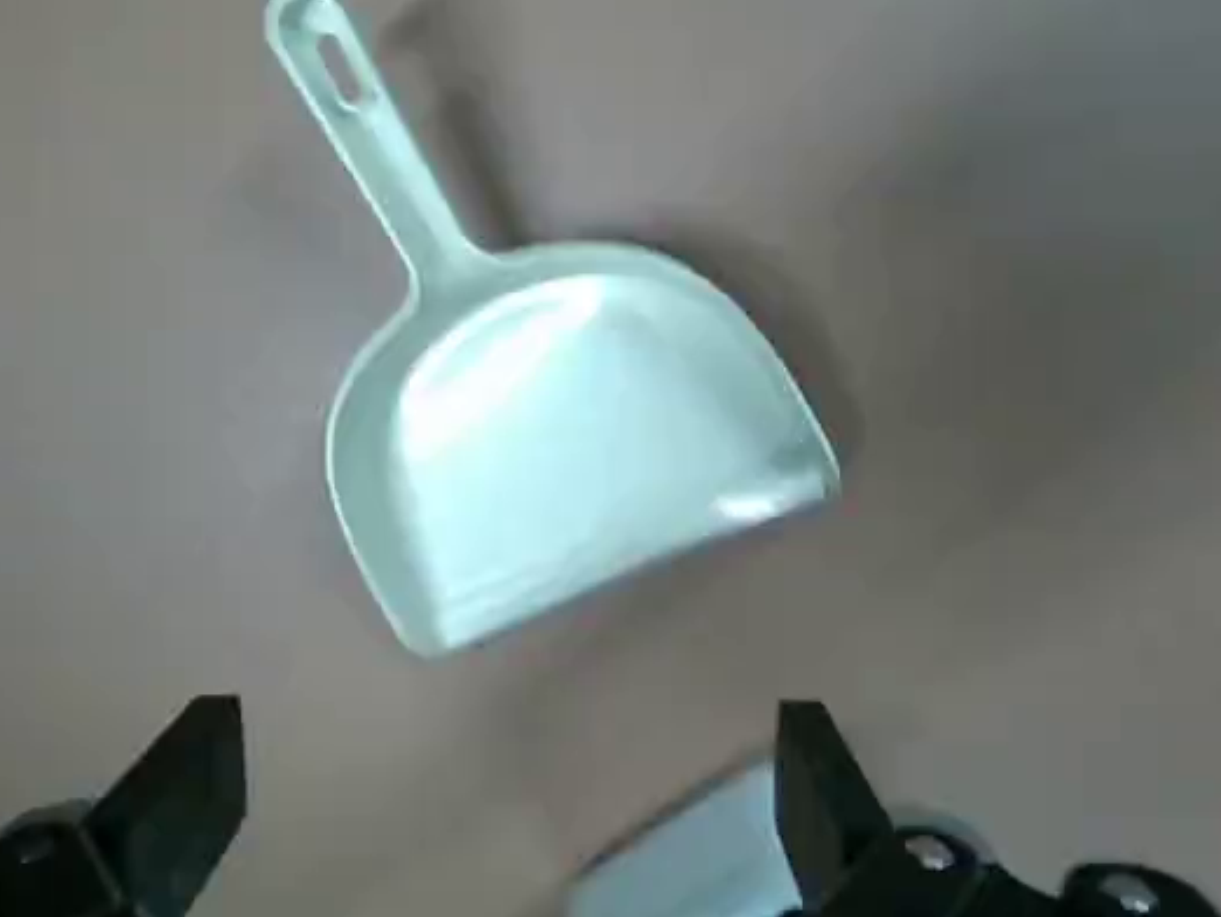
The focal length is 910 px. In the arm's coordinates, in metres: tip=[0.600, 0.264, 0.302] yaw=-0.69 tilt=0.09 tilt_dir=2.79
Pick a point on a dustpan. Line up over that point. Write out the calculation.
Dustpan: pixel (560, 429)
Going straight down, the gripper lands at: (608, 423)
Error right in the picture ≈ -0.024 m
Error up in the picture ≈ -0.003 m
Picture right, in the arm's axes = (cos(yaw), sin(yaw)) = (cos(-0.69), sin(-0.69)) = (0.771, -0.637)
Picture up, in the arm's axes = (-sin(yaw), cos(yaw)) = (0.637, 0.771)
Move = error right × picture right + error up × picture up = -0.024 × (0.771, -0.637) + (-0.003) × (0.637, 0.771) = (-0.020, 0.013) m
Goal = tip + move = (0.600, 0.264) + (-0.020, 0.013) = (0.580, 0.277) m
Distance to move = √((-0.020)² + 0.013²) = 0.024 m
Lined up already (within 0.02 m)? 0.024 ≥ 0.02, so no
